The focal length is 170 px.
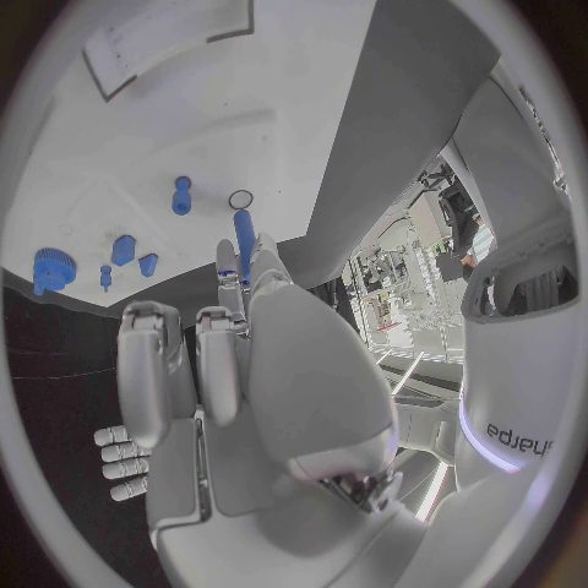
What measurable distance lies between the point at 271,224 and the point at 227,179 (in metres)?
0.09

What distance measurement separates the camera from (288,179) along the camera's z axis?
0.455 ft

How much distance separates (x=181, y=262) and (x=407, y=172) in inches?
12.77

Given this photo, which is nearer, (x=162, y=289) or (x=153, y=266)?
(x=153, y=266)

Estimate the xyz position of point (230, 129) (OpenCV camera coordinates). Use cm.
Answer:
(-3.6, -8.2, 8.0)

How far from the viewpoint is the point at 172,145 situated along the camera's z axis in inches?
2.80

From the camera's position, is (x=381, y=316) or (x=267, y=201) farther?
(x=381, y=316)

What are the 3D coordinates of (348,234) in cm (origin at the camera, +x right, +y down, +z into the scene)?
(11.8, -9.3, 30.6)

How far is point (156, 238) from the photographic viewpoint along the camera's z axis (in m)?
0.13

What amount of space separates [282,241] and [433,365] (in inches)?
156.46

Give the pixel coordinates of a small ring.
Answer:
(239, 200)

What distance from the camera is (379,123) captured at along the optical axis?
101mm

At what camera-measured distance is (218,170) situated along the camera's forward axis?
0.340 ft

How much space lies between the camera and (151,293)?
0.794 ft

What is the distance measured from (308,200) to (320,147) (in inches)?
2.46

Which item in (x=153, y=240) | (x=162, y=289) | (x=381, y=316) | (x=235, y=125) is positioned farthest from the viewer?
(x=381, y=316)

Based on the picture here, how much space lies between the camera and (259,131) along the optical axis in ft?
0.29

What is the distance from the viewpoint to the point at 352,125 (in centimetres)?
10.2
